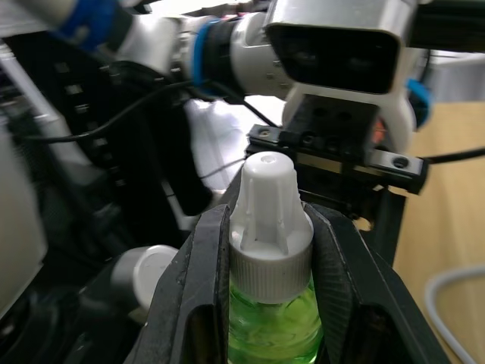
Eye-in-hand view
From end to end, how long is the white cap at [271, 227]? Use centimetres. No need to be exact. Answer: 4
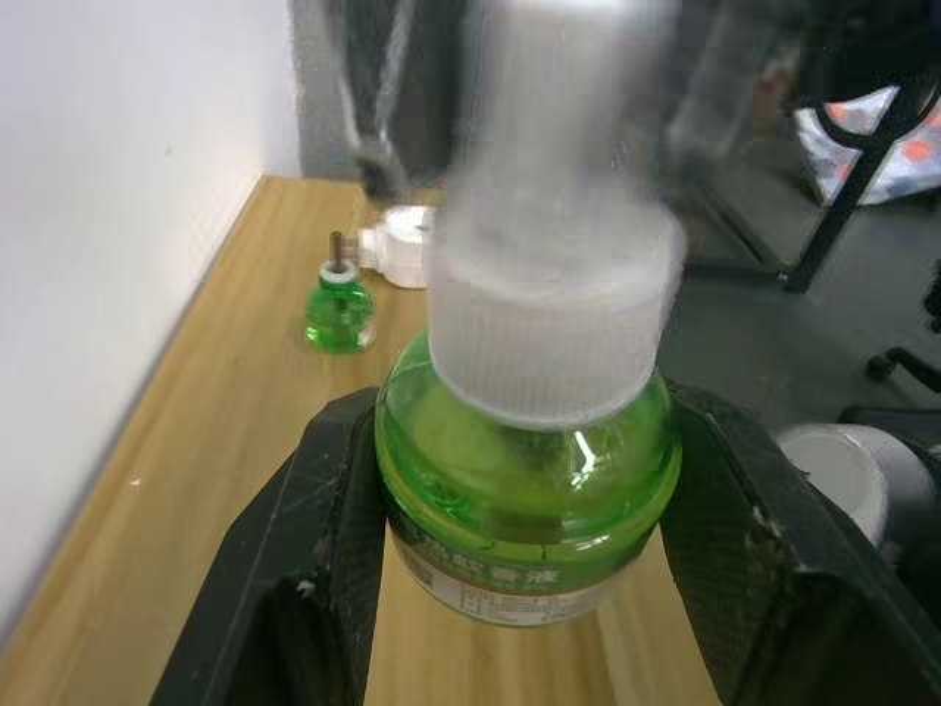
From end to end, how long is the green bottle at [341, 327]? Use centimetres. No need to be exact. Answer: 7
